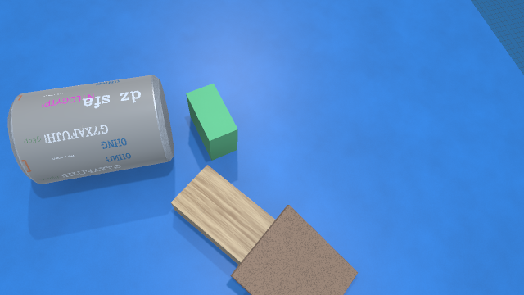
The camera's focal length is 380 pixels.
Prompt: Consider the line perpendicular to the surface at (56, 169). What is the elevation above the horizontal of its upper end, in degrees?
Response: Approx. 16°.

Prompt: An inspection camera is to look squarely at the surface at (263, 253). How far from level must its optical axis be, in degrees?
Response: Approx. 69°.

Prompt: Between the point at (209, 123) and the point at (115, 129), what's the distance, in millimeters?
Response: Approx. 75 mm.

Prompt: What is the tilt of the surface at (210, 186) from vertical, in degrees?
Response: Approx. 90°.

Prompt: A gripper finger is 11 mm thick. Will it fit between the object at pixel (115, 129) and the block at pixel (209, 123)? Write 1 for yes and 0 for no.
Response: 1

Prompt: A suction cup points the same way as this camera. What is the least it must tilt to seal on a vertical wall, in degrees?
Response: Approx. 65°.

